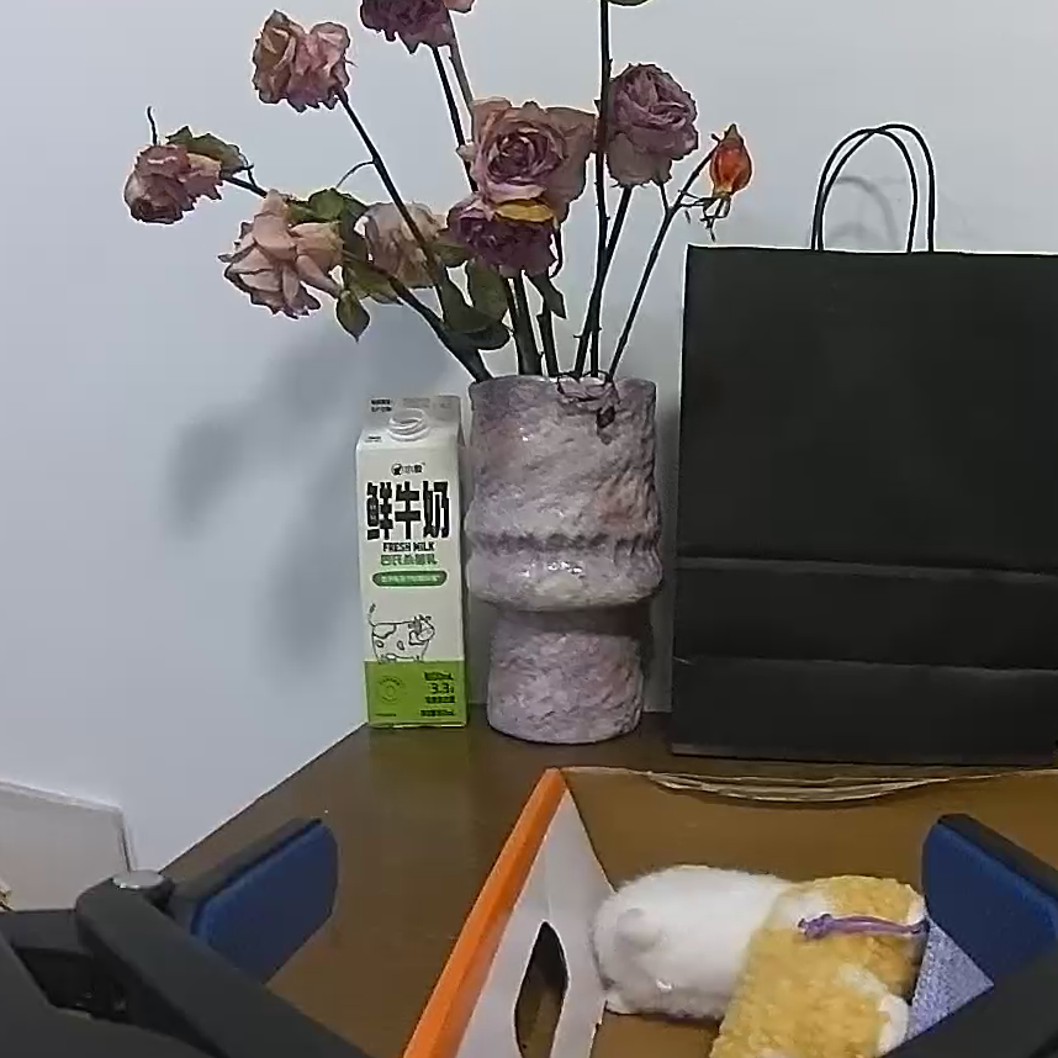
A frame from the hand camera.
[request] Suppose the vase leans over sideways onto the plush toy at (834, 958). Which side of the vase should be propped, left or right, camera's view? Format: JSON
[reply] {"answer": "right"}
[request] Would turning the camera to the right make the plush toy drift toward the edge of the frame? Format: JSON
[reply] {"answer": "no"}
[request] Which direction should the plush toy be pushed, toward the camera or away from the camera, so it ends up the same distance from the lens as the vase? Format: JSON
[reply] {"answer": "away from the camera"}
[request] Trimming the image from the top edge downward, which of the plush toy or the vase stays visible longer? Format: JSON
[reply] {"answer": "the plush toy"}
